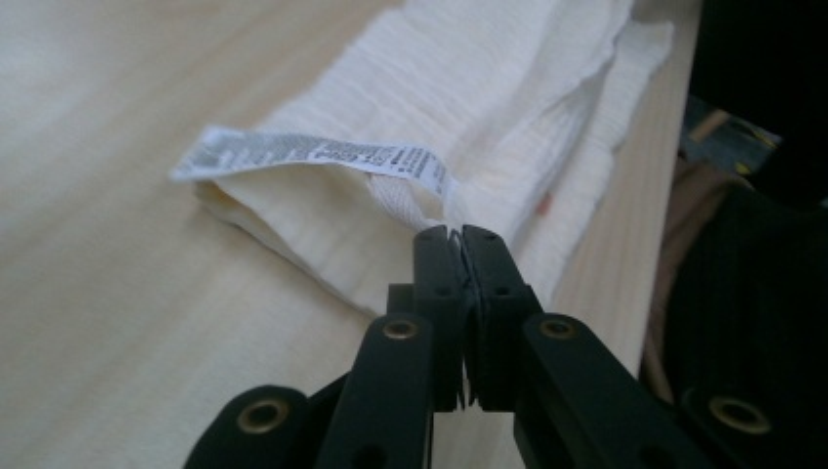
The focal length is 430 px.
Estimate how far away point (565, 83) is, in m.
0.233
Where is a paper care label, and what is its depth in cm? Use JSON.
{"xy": [229, 151], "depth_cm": 15.0}
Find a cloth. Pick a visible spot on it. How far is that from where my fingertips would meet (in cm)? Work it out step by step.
Where the fingertips would meet: at (450, 262), depth ≈ 11.4 cm
Cloth: at (495, 83), depth ≈ 22.3 cm
Ahead = object depth − fingertip depth = 22.3 − 11.4 = 10.9 cm
Right of the fingertips ≈ 3.3 cm
Down from the fingertips ≈ -8.7 cm
Total distance = √(ahead² + right² + down²) = √(10.9² + 3.3² + (-8.7)²) = 14.3 cm
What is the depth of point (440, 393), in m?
0.077
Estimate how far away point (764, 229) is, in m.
0.279
